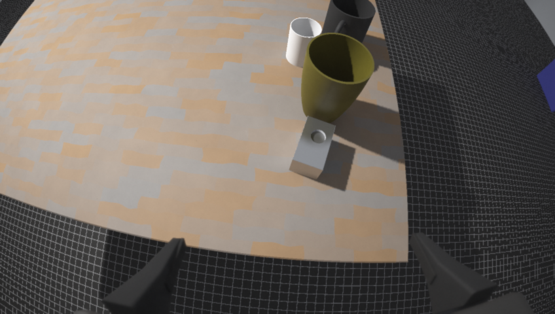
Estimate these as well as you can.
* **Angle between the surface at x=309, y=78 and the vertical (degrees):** 2
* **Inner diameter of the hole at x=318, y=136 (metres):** 0.02
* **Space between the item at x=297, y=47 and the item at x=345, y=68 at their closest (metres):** 0.05
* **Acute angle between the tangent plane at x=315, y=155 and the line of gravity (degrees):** 90
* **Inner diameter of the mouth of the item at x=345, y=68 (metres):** 0.09
